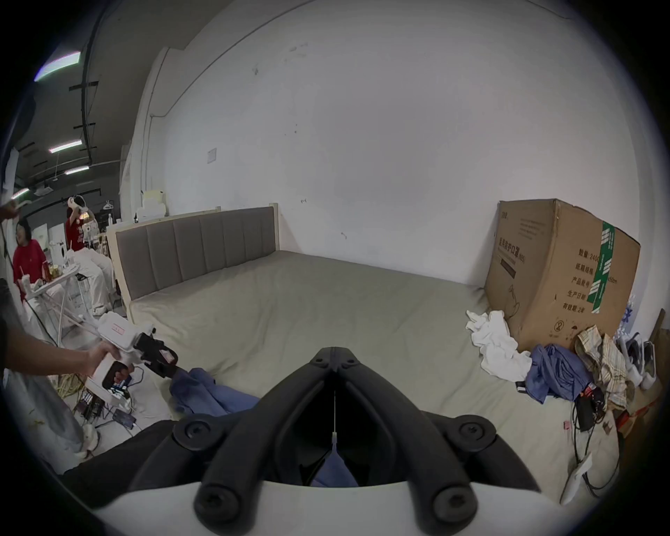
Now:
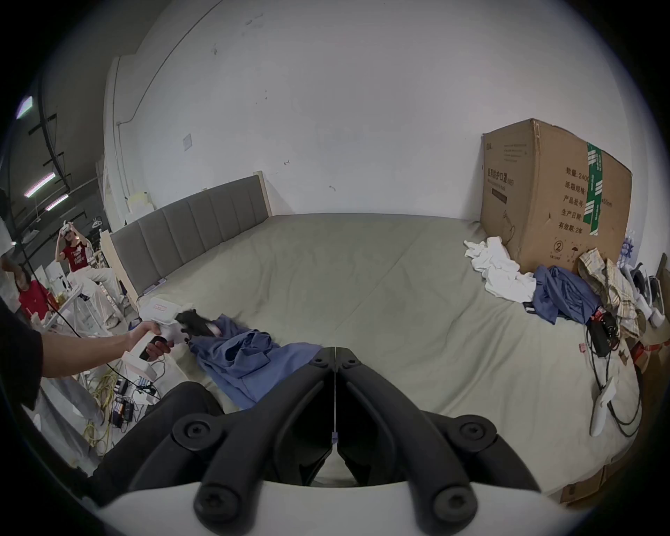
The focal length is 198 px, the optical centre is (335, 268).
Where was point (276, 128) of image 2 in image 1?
[299, 163]
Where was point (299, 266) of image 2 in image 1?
[299, 316]
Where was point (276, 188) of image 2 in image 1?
[288, 223]
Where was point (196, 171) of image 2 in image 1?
[214, 186]
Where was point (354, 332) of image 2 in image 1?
hidden
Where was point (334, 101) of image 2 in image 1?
[360, 148]
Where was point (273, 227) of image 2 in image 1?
[279, 263]
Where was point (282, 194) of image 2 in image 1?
[293, 231]
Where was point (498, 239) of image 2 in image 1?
[501, 313]
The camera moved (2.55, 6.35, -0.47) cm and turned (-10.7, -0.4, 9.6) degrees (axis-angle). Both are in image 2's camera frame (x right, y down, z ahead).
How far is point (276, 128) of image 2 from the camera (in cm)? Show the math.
Match in image 1: (299, 163)
Lens distortion: too large to triangulate
Depth by eye ≈ 114.9 cm
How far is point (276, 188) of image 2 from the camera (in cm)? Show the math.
Match in image 1: (288, 223)
Lens distortion: too large to triangulate
Depth by eye ≈ 141.8 cm
